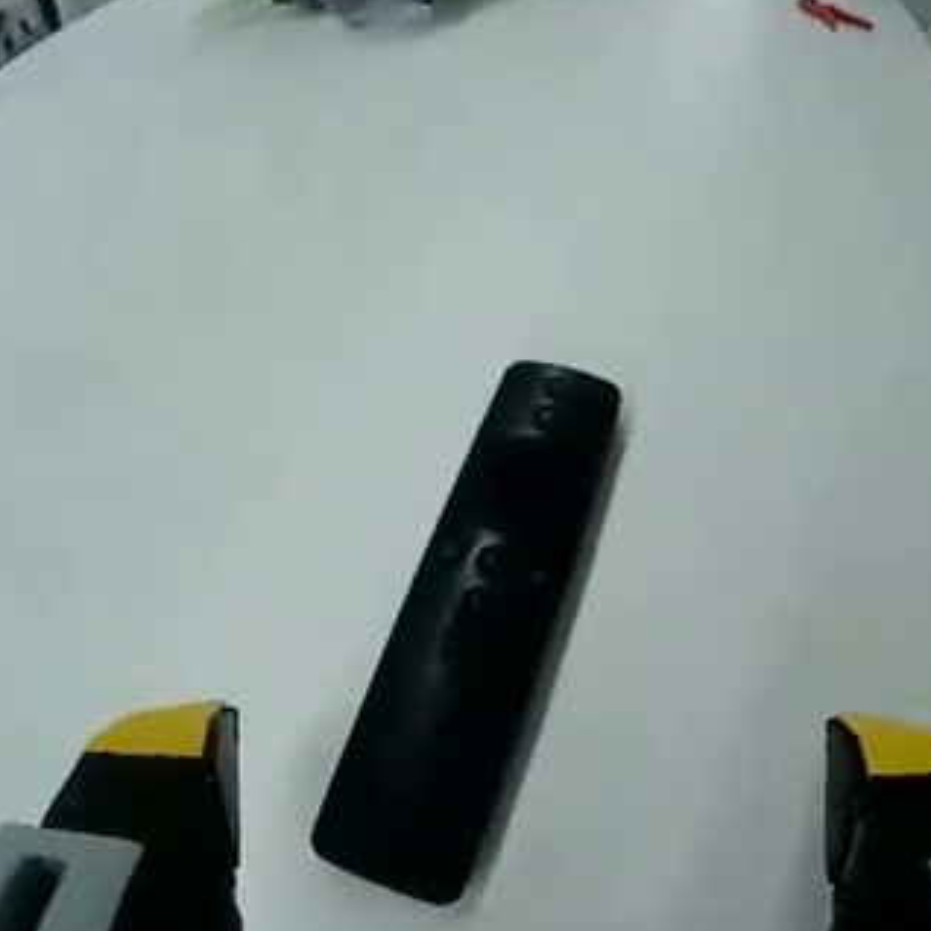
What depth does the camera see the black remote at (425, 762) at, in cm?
12.1
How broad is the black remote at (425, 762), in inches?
1.4
